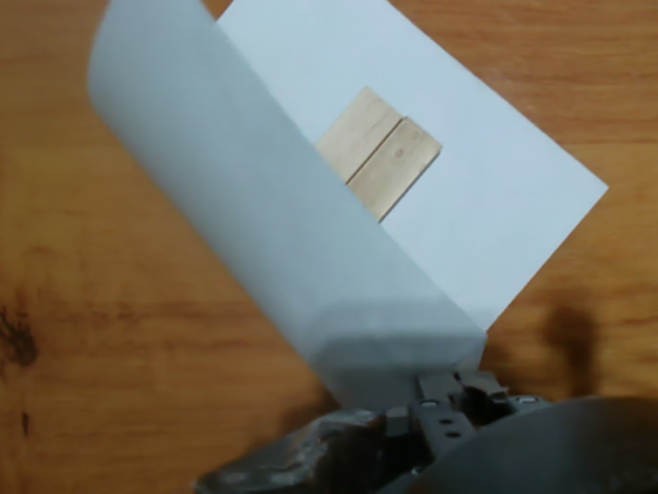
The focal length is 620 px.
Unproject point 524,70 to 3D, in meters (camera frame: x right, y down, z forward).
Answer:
(0.102, -0.091, 0.321)

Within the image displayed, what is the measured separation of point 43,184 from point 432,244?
0.207 m

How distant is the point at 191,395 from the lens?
12.92 inches

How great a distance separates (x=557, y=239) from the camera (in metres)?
0.317

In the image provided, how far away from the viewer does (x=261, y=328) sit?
1.071ft

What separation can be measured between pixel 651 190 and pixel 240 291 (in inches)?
8.64

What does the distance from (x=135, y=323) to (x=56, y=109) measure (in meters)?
0.120

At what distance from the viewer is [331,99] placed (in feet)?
1.067

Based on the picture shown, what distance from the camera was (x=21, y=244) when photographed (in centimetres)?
33.4

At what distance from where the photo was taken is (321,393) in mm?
324

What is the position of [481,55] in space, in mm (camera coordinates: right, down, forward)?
(80, -100, 322)

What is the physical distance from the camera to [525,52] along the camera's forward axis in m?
0.321

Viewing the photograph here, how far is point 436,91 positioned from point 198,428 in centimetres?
21.6

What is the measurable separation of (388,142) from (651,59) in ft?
0.473

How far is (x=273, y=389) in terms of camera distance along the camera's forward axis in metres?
0.326

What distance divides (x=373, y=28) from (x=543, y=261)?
15.0 centimetres

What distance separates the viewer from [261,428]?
326mm

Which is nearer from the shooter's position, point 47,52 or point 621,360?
point 621,360

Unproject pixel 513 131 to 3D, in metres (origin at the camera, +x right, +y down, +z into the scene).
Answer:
(0.096, -0.060, 0.320)
